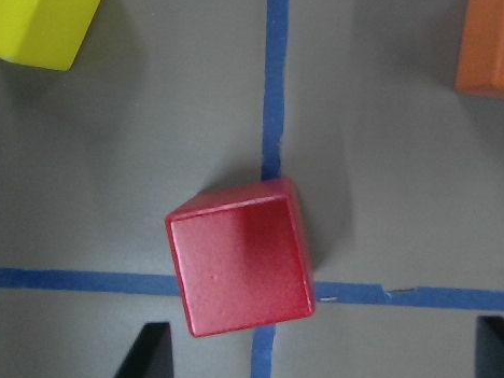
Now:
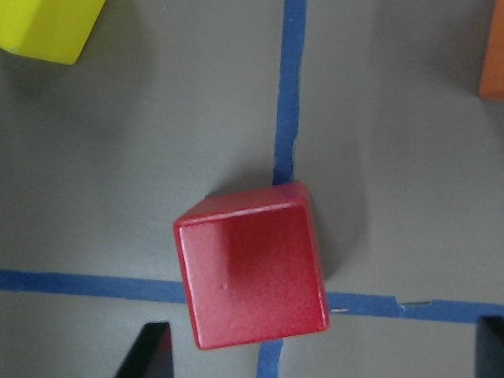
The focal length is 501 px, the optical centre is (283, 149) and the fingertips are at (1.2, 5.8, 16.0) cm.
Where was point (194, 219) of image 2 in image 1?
[184, 213]
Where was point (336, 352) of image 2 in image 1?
[326, 339]
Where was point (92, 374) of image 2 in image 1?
[94, 366]
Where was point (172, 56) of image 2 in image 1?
[162, 60]
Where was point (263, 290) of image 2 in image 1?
[252, 279]
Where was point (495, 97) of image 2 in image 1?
[470, 91]
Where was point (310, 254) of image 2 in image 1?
[295, 244]
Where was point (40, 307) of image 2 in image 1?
[42, 304]
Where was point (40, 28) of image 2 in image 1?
[34, 37]
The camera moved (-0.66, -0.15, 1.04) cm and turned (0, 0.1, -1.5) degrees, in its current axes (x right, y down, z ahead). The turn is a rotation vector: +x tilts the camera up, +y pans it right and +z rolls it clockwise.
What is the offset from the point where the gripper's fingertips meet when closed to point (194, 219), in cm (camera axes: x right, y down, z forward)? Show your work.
In image 1: (184, 213)
Lens distortion: small
Corrected for the turn = (184, 213) rotated by (0, -0.1, 1.5) degrees = (181, 210)
Parallax in x = 181 - 194 = -13 px
Pixels from centre = 181 - 283 = -102 px
Depth = (focal length · move right - pixels from centre · move ahead) / parallax = (501 · (-0.66) - (-102) · 1.04) / (-13) = (-330.66 - (-106.08)) / (-13) = -224.58 / (-13) = 17.3 cm
Right of the camera = (x - centre x) · depth / focal length = (194 - 283) · 17.3 / 501 = -3.1 cm
Down from the camera = (y - centre y) · depth / focal length = (219 - 149) · 17.3 / 501 = 2.4 cm
Offset = (right, down, depth) - fingertips = (-3.1, 2.4, 17.3) - (1.2, 5.8, 16.0) = (-4.3, -3.4, 1.3) cm
Between the fingers? no
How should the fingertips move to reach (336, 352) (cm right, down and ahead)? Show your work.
In image 1: (326, 339)
Lens distortion: small
Corrected for the turn = (326, 339) rotated by (0, -0.1, 1.5) degrees = (320, 340)
Parallax in x = 320 - 336 = -16 px
Pixels from centre = 320 - 283 = 37 px
Depth = (focal length · move right - pixels from centre · move ahead) / parallax = (501 · (-0.66) - 37 · 1.04) / (-16) = (-330.66 - 38.48) / (-16) = -369.14 / (-16) = 23.1 cm
Right of the camera = (x - centre x) · depth / focal length = (336 - 283) · 23.1 / 501 = 2.4 cm
Down from the camera = (y - centre y) · depth / focal length = (352 - 149) · 23.1 / 501 = 9.4 cm
Offset = (right, down, depth) - fingertips = (2.4, 9.4, 23.1) - (1.2, 5.8, 16.0) = (1.2, 3.6, 7.1) cm
Between the fingers? no
